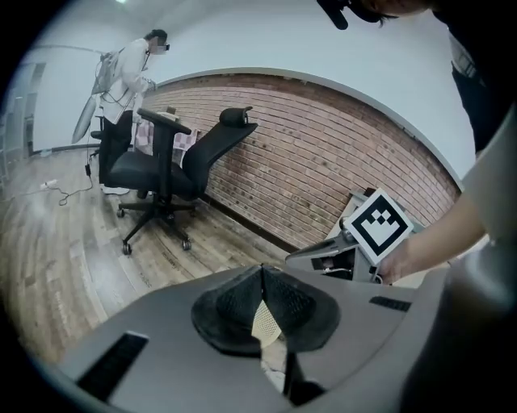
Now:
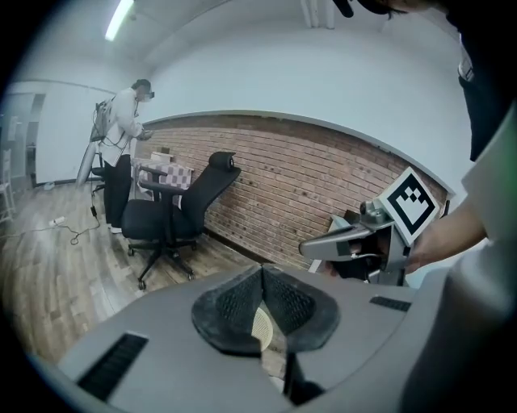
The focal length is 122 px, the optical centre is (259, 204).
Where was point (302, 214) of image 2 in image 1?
[319, 187]
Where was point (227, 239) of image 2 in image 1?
[230, 208]
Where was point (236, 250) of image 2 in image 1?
[238, 222]
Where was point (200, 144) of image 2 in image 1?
[211, 104]
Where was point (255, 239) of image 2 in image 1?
[262, 210]
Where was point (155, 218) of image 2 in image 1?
[150, 168]
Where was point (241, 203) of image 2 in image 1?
[250, 169]
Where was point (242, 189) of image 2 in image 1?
[254, 153]
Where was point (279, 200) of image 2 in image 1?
[295, 168]
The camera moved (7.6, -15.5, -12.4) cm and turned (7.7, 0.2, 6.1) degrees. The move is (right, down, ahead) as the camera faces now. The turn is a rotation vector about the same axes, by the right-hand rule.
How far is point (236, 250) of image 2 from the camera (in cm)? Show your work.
Match in image 1: (238, 222)
Lens distortion: small
Without the rotation = (238, 222) rotated by (-7.7, -0.2, -6.1) degrees = (240, 241)
Disparity in y = 241 - 250 = -9 px, too small to triangulate
Depth by eye ≈ 132.9 cm
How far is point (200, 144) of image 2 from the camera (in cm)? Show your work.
Match in image 1: (211, 104)
Lens distortion: too large to triangulate
Depth by eye ≈ 132.5 cm
